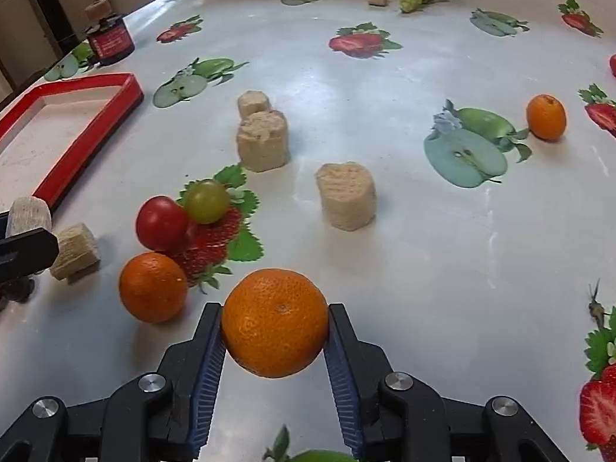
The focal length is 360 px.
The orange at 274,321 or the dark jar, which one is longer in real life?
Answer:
The dark jar.
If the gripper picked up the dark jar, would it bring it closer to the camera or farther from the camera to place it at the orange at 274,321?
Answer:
Closer.
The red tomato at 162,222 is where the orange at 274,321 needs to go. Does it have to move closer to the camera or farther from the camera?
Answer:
Farther.
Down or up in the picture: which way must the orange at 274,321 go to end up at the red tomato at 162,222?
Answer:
Up.
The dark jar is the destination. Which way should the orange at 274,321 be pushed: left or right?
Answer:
Left.
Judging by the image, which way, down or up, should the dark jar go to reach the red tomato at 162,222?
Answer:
Down.
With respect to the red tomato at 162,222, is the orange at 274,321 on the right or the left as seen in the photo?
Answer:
Right.
